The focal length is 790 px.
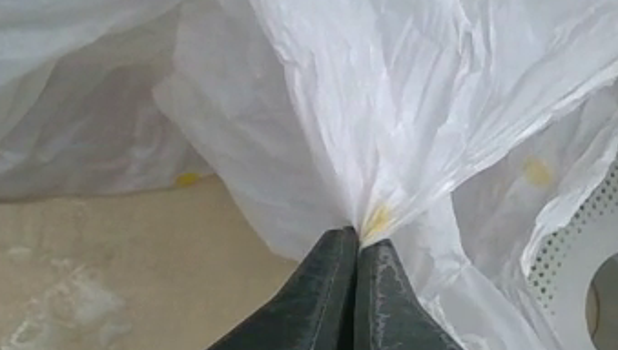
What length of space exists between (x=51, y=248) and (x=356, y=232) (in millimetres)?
222

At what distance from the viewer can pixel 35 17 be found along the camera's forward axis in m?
0.241

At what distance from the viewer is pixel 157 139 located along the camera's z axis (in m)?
0.318

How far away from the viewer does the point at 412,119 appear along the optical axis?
0.158 meters

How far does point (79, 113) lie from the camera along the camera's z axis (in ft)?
0.947

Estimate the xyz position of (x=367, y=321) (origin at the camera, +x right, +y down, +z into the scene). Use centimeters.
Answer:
(0.8, 1.8, 9.9)

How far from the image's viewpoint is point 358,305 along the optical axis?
0.358 ft

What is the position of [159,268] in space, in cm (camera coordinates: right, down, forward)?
(-6.2, 3.9, 34.4)

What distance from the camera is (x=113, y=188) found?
337 mm

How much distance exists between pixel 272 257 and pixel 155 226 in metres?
0.053

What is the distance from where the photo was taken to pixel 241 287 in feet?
1.159

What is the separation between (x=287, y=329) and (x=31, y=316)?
25.6cm

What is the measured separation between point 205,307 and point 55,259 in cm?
6.4

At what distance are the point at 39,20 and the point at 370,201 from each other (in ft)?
0.468

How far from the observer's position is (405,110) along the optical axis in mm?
158

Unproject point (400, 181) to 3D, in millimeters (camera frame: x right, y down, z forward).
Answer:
(18, 1, 152)

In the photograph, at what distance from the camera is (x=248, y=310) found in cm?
35.3
